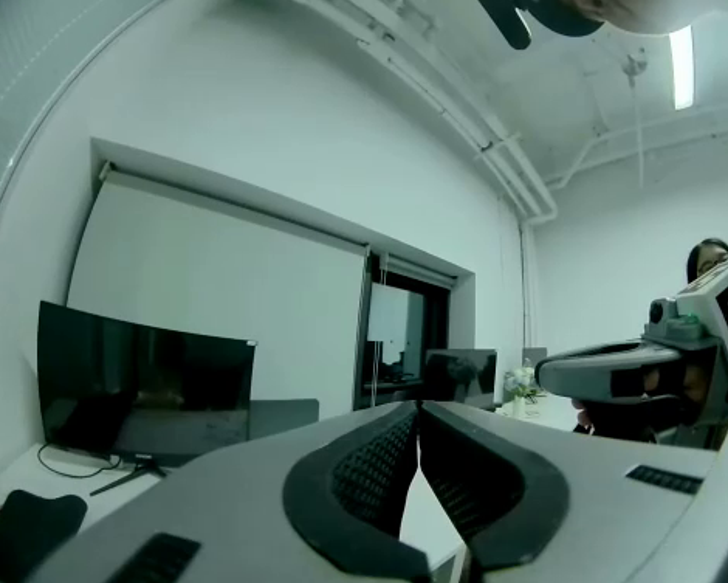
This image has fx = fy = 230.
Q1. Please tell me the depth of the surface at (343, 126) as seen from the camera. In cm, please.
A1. Close to 120.9 cm.

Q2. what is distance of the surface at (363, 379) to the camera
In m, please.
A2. The depth is 1.392 m.

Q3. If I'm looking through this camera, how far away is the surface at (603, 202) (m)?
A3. Estimated at 1.764 m.

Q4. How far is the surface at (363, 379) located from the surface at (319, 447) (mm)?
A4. approx 1407 mm

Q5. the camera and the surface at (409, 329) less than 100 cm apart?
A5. No

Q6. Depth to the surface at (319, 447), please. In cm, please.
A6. Its depth is about 7.0 cm.

